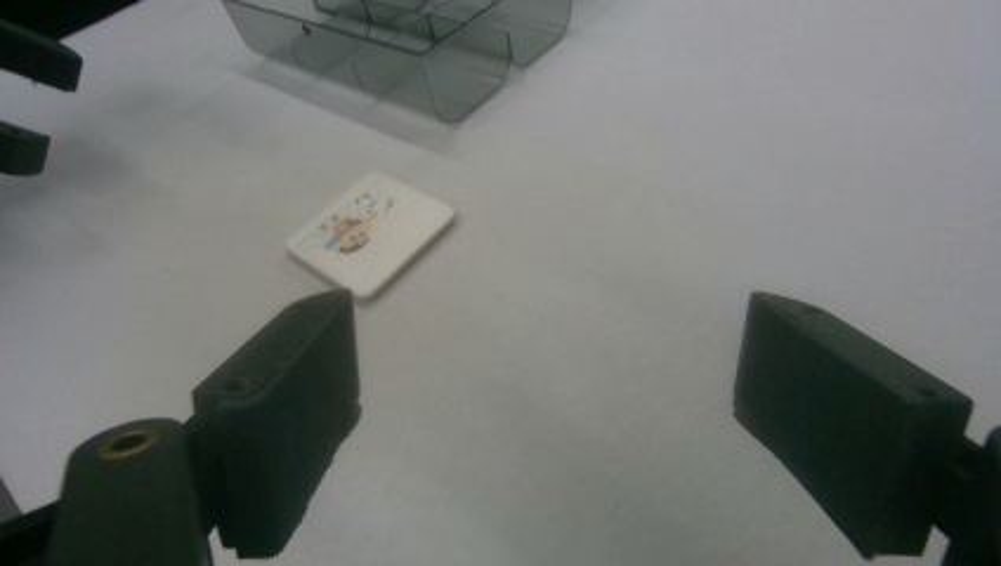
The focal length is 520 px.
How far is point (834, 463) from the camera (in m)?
0.073
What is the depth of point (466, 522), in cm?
15.4
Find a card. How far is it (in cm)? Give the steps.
Location: (369, 234)
Edges: (321, 277), (416, 188)
Apparent span = √((416 − 321)² + (277 − 188)²) = 130 px
Actual span ≈ 6.0 cm
Distance from the camera = focal length × actual span / apparent span = 520 × 6.0 / 130 = 24.0 cm
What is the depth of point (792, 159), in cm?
22.5
